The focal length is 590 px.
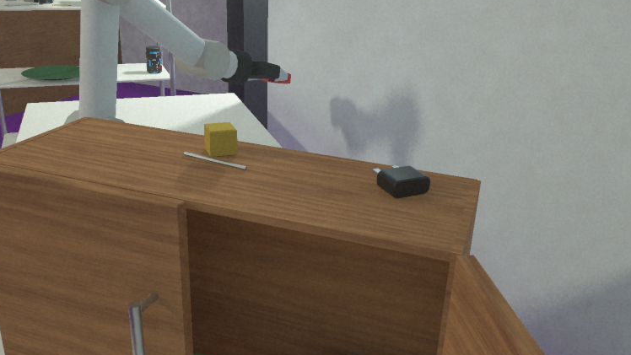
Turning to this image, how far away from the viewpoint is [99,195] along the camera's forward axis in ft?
1.755

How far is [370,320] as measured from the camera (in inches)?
27.24

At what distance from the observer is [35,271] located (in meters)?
0.600

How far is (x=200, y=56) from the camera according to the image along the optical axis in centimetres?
113.0

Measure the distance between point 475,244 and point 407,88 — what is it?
324 mm

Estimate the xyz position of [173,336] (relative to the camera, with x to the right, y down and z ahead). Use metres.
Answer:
(-0.135, 0.151, 0.566)

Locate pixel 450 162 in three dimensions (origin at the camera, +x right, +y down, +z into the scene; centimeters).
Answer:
(22.4, -2.5, 97.7)

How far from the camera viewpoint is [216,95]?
1.914m

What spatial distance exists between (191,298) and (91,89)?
0.392 meters

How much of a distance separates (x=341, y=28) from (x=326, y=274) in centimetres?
80.7

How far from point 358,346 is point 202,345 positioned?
20.2cm

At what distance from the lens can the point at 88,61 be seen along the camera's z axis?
932 millimetres

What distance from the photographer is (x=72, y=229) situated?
56.1 centimetres

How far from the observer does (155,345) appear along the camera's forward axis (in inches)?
22.78

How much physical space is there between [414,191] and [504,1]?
0.404 metres

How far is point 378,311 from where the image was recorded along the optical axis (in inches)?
26.94

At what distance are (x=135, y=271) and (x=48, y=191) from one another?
0.109 metres

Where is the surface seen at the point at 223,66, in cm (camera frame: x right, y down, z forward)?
(-18.2, -22.0, 117.3)
